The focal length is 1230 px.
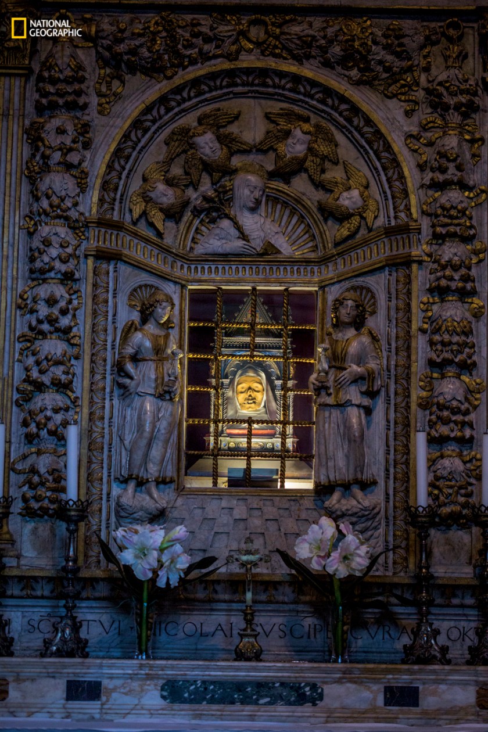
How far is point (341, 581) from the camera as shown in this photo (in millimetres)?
8234

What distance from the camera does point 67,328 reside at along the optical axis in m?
8.90

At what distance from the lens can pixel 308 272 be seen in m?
9.57

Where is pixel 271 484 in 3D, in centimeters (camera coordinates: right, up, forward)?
(21, -91, 942)

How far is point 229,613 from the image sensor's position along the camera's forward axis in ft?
28.2

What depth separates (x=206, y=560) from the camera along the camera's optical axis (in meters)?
8.23

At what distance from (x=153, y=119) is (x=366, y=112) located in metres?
1.63

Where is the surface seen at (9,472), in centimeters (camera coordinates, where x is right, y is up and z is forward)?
(-169, -76, 881)

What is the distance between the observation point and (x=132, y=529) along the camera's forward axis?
7863mm

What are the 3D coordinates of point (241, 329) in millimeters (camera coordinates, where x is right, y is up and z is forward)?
(-16, 285, 9641)

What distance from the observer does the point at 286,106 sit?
31.3 ft

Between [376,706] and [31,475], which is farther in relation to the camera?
[31,475]

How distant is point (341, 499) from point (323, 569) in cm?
69

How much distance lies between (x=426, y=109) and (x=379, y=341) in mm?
1803

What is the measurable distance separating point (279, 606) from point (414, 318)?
229cm

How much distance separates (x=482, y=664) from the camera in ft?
25.0

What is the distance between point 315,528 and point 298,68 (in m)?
3.63

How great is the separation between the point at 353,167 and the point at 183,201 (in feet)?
4.35

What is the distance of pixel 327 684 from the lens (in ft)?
23.6

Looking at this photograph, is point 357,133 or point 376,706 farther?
point 357,133

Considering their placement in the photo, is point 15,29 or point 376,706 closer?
point 376,706
